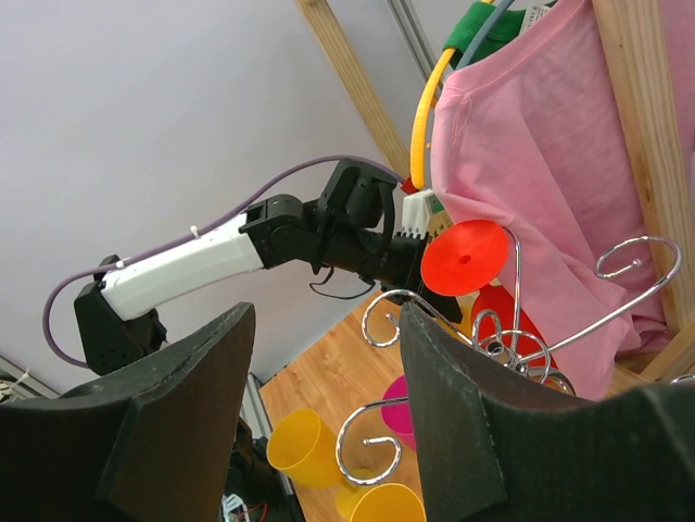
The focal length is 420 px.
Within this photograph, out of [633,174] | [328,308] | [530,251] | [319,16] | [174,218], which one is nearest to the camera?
[530,251]

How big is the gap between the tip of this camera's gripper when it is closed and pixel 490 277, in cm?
20.5

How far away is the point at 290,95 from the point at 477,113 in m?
0.583

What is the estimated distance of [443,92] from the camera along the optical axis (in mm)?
317

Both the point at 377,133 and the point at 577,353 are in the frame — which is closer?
the point at 577,353

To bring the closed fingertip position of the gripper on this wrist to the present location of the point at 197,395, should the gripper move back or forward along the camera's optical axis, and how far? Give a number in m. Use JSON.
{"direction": "back", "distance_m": 0.057}

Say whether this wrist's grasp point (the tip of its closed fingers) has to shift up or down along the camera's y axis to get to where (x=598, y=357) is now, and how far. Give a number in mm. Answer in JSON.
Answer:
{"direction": "down", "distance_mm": 72}

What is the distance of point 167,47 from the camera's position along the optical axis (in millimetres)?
721

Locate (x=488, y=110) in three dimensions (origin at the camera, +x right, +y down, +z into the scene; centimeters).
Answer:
(11.1, -11.4, 32.5)

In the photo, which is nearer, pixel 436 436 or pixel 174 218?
pixel 436 436

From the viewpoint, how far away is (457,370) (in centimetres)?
8.7

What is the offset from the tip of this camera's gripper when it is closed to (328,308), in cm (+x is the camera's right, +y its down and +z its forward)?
(-3.2, 10.1, 87.2)

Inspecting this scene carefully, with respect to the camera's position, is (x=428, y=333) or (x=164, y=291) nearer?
(x=428, y=333)

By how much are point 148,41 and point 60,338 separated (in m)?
0.573

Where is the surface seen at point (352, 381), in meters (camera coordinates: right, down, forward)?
(0.015, 0.234, 0.803)

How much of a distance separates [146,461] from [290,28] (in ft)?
2.806

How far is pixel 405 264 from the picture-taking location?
0.515 metres

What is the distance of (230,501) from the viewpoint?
0.707 m

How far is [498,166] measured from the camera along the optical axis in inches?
13.70

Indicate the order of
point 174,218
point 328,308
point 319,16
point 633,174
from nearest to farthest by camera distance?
point 633,174 → point 319,16 → point 174,218 → point 328,308

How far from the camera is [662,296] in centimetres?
48.5

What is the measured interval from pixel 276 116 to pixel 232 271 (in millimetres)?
451

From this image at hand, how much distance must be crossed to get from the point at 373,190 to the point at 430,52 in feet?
1.850

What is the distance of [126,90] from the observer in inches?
28.34

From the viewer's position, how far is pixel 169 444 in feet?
0.258

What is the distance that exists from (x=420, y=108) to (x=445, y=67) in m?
0.035

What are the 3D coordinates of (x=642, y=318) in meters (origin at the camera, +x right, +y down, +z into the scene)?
(0.369, 0.074, 0.518)
